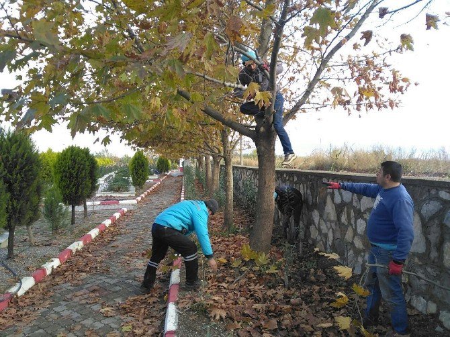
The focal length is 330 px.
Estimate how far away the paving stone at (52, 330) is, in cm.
375.6
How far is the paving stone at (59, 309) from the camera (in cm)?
429.7
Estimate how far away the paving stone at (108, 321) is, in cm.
393.9
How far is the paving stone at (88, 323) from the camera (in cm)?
390.6
